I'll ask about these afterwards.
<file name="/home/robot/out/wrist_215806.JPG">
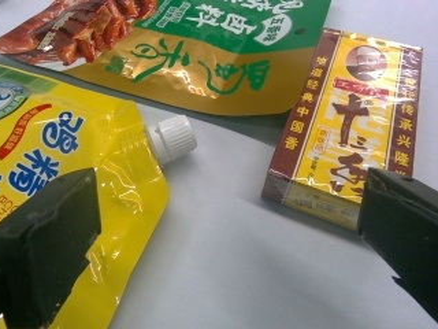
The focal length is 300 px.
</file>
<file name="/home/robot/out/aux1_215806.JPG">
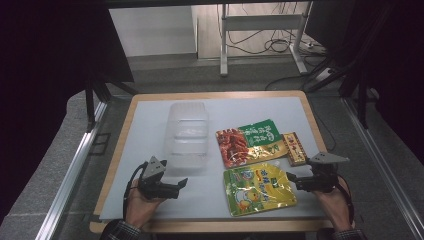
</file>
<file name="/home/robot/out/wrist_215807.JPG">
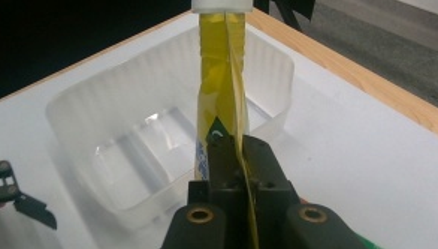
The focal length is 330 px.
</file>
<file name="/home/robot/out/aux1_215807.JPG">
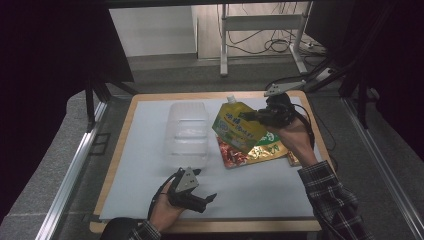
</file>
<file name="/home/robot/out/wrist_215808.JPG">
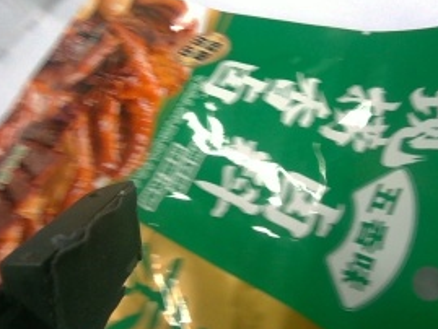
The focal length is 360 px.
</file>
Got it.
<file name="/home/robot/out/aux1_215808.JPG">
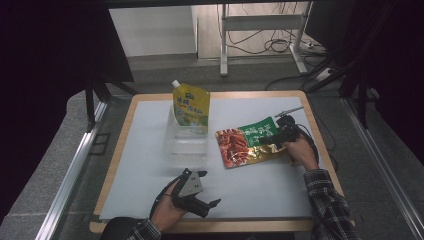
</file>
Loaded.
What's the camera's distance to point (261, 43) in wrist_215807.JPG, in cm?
37.6 cm.
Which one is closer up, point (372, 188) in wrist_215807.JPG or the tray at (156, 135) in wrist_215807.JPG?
Point (372, 188) in wrist_215807.JPG.
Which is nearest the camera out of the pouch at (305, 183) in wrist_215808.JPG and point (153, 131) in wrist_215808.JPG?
The pouch at (305, 183) in wrist_215808.JPG.
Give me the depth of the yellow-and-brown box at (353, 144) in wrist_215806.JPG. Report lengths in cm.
14.2 cm.
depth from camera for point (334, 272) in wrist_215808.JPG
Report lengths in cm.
9.9 cm.
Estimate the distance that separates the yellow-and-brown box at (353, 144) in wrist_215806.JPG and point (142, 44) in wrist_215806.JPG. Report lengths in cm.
15.4 cm.
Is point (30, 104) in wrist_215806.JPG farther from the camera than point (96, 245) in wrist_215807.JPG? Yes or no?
No.
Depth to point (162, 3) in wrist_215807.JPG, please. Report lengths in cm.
147.2 cm.
